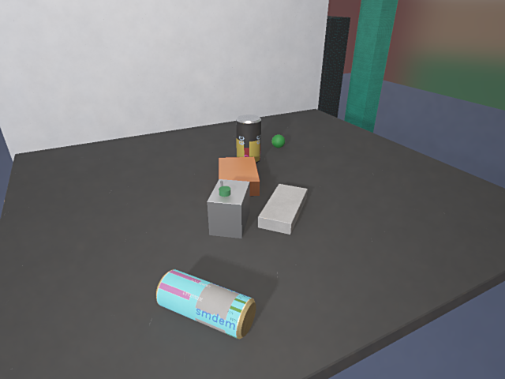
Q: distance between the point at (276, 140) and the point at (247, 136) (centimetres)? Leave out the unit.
15
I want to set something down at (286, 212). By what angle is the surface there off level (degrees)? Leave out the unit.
0
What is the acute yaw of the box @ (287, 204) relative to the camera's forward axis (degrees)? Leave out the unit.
20
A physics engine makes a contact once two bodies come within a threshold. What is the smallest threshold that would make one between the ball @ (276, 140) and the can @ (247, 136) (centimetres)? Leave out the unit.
8
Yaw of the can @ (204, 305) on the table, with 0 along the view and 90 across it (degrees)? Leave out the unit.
65
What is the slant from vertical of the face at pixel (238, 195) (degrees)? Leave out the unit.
90
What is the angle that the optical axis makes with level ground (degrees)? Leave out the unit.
29
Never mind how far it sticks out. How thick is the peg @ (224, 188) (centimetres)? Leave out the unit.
2
